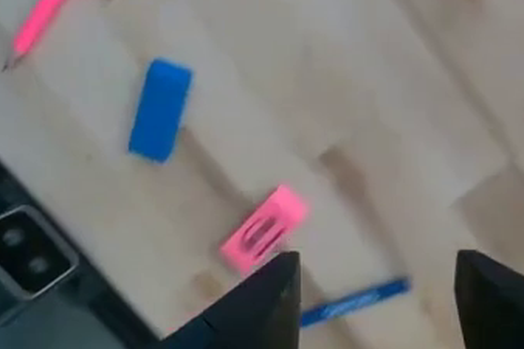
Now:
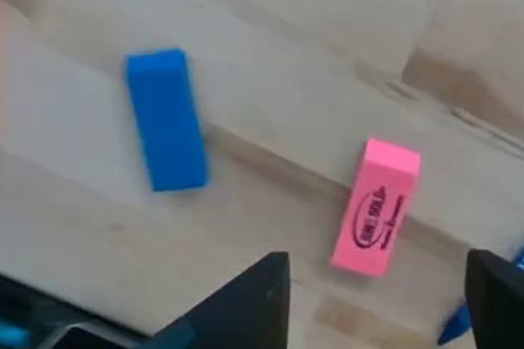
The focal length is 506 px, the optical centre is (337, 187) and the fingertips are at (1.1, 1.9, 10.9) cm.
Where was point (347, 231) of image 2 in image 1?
[239, 234]
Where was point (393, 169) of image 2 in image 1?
[286, 211]
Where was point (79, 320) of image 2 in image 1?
[27, 206]
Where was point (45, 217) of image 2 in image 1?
[42, 129]
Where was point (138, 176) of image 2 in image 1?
[123, 134]
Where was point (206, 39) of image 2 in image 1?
[211, 74]
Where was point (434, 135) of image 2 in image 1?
[322, 200]
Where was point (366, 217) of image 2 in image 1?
[255, 232]
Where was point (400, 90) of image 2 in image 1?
[314, 165]
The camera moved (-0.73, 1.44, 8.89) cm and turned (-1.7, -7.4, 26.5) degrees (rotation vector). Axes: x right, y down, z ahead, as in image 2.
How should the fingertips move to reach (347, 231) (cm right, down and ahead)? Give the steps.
In image 1: (239, 234)
Lens distortion: small
Corrected for the turn = (239, 234) rotated by (1.7, 7.4, -26.5) degrees = (331, 242)
Shift in x = 331 − 347 = -16 px
Pixels from centre = 331 − 337 = -6 px
Depth = (focal length × move right − pixels from centre × move ahead) / shift = (506 × (-0.73) − (-6) × 8.89) / (-16) = (-369.38 − (-53.34)) / (-16) = -316.04 / (-16) = 19.8 cm
Right of the camera = (x − centre x) × depth / focal length = (347 − 337) × 19.8 / 506 = 0.4 cm
Down from the camera = (y − centre y) × depth / focal length = (231 − 187) × 19.8 / 506 = 1.7 cm
From the fingertips = (right, down, depth) − fingertips = (0.4, 1.7, 19.8) − (1.1, 1.9, 10.9) = (-0.7, -0.2, 8.9) cm
Between the fingers? no
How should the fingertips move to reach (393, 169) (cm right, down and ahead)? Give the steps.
In image 1: (286, 211)
Lens distortion: small
Corrected for the turn = (286, 211) rotated by (1.7, 7.4, -26.5) degrees = (362, 202)
Shift in y = 202 − 169 = 33 px
Pixels from centre = 202 − 187 = 15 px
Depth = (focal length × move down − pixels from centre × move ahead) / shift = (506 × 1.44 − 15 × 8.89) / 33 = (728.64 − 133.35) / 33 = 595.29 / 33 = 18.0 cm
Right of the camera = (x − centre x) × depth / focal length = (393 − 337) × 18.0 / 506 = 2.0 cm
Down from the camera = (y − centre y) × depth / focal length = (169 − 187) × 18.0 / 506 = -0.6 cm
From the fingertips = (right, down, depth) − fingertips = (2.0, -0.6, 18.0) − (1.1, 1.9, 10.9) = (0.9, -2.5, 7.1) cm
Between the fingers? no
